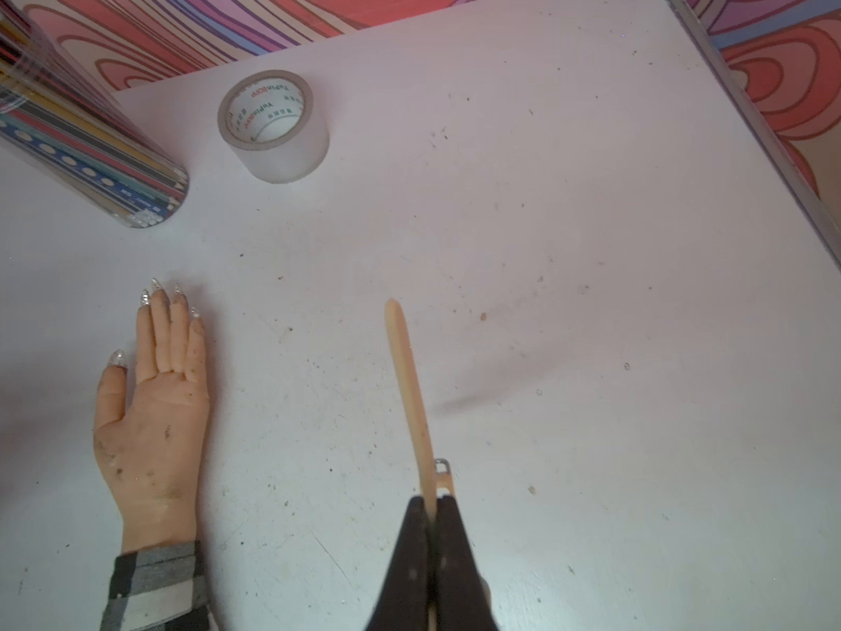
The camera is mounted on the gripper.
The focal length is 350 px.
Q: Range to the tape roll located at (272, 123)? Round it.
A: Along the camera's viewing axis, the tape roll located at (272, 123) is 39 cm out.
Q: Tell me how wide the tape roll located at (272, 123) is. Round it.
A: The true width of the tape roll located at (272, 123) is 9 cm.
